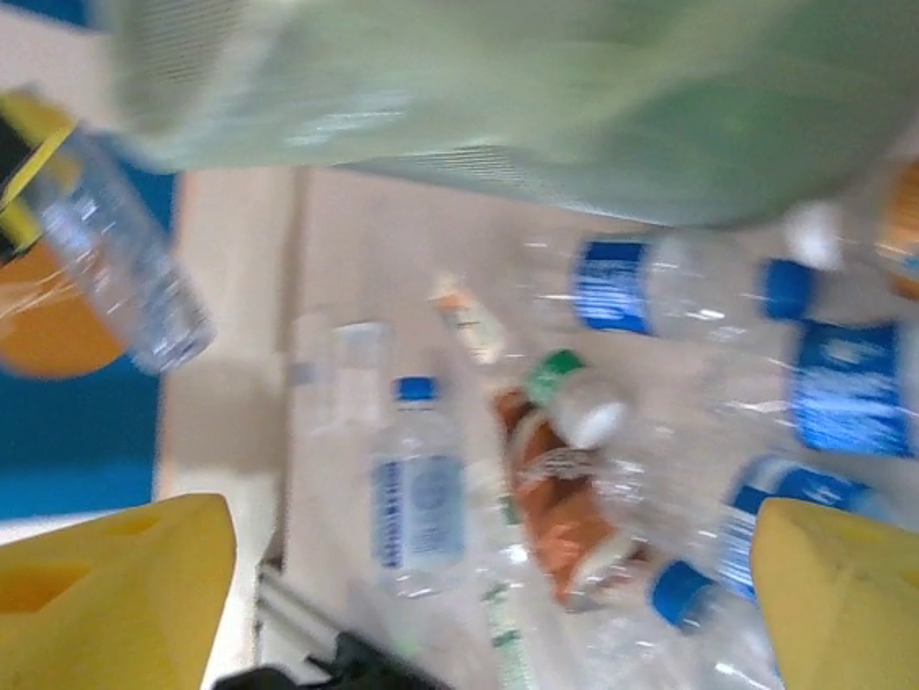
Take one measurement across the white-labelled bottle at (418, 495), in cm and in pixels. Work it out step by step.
True size: about 16.2 cm
Edges: (418, 376), (418, 595)
Size in pixels = 595 - 376 = 219 px
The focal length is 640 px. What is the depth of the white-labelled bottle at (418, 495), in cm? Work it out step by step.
Distance from the camera = focal length * true size / size in pixels = 640 * 16.2 / 219 = 47.3 cm
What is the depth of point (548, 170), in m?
0.23
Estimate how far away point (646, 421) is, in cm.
37.2
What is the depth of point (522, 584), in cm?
37.2
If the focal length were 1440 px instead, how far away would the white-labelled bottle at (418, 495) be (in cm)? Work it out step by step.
Distance from the camera = focal length * true size / size in pixels = 1440 * 16.2 / 219 = 106.5 cm
